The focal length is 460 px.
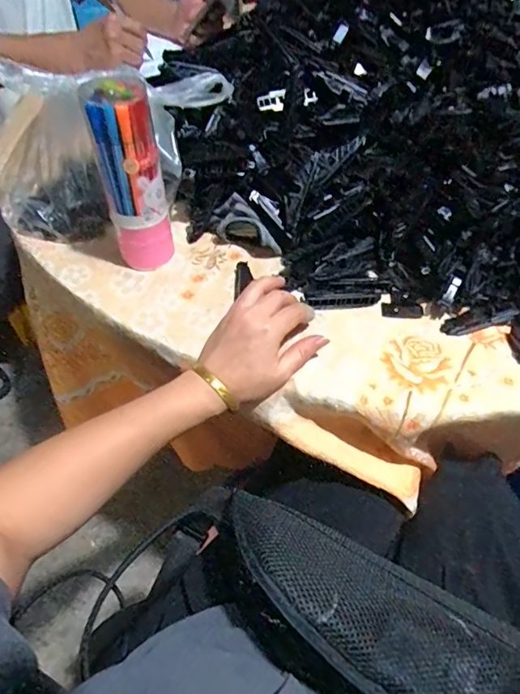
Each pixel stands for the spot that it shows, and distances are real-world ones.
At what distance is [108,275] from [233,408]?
0.713 feet

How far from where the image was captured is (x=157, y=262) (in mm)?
503

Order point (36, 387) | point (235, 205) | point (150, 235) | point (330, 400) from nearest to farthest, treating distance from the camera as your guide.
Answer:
1. point (330, 400)
2. point (150, 235)
3. point (235, 205)
4. point (36, 387)

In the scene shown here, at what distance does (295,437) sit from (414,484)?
150 millimetres

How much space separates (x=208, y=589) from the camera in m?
0.426

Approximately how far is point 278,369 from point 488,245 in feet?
0.860

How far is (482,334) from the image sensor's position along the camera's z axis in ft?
1.501

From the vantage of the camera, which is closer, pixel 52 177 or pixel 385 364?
pixel 385 364

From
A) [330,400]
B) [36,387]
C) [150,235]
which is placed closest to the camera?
[330,400]

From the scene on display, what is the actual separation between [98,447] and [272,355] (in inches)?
6.27

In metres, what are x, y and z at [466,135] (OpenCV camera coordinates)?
(0.209, -0.214, 0.462)

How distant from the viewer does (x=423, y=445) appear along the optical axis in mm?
488

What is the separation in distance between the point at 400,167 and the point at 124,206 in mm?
292

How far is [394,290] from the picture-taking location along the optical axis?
48.7 cm

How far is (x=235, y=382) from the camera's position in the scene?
0.383 m

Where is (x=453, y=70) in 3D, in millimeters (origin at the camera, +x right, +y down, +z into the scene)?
(201, -287, 474)

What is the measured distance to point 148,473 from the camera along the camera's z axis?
1037mm

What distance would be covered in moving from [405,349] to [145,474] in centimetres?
76.7

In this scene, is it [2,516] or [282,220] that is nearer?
[2,516]

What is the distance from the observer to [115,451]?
1.201 feet

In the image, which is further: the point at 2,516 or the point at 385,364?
the point at 385,364

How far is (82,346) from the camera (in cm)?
62.6

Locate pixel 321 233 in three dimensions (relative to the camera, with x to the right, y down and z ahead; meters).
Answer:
(0.068, -0.124, 0.499)
